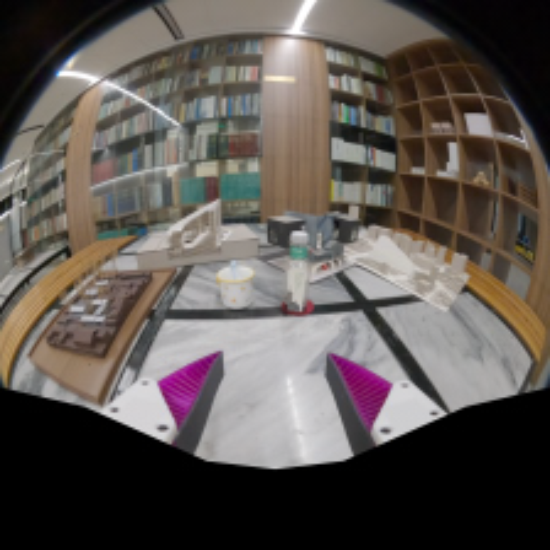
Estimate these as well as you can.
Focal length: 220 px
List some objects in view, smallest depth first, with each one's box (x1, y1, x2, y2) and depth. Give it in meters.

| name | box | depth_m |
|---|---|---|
| clear plastic bottle | [285, 231, 309, 312] | 0.508 |
| white cup | [216, 265, 255, 309] | 0.548 |
| black box | [268, 216, 304, 248] | 0.754 |
| black box | [334, 214, 361, 243] | 0.755 |
| white architectural model | [346, 226, 469, 312] | 0.838 |
| white architectural model | [167, 199, 228, 258] | 0.901 |

